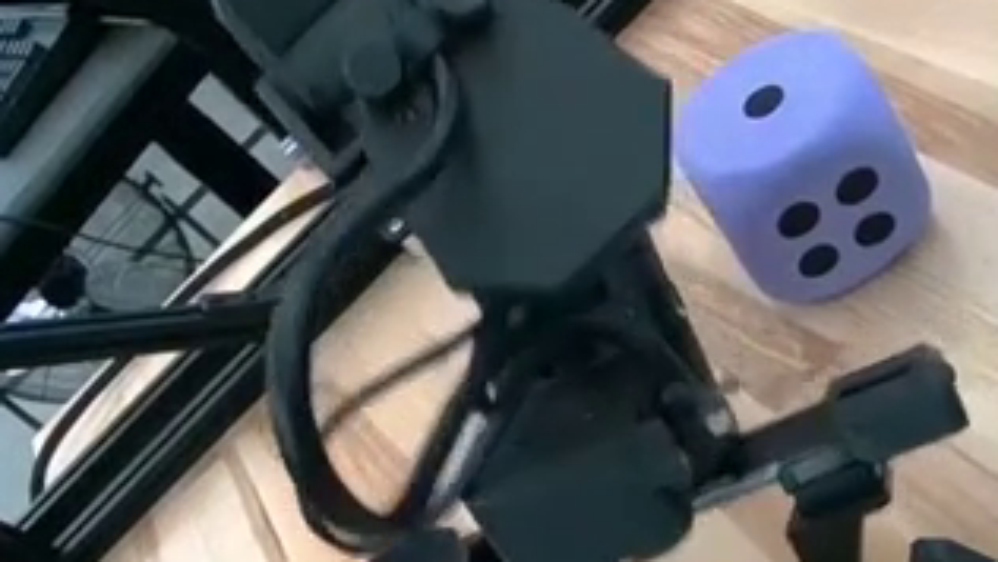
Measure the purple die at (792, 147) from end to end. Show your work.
True size ~ 10.6 cm
Edge pixels: (734, 59), (877, 274)
Size in the image = sqrt((877 - 734)**2 + (274 - 59)**2) = 258 px
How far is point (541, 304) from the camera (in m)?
0.272
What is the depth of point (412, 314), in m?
0.592
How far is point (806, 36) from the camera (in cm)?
40.7
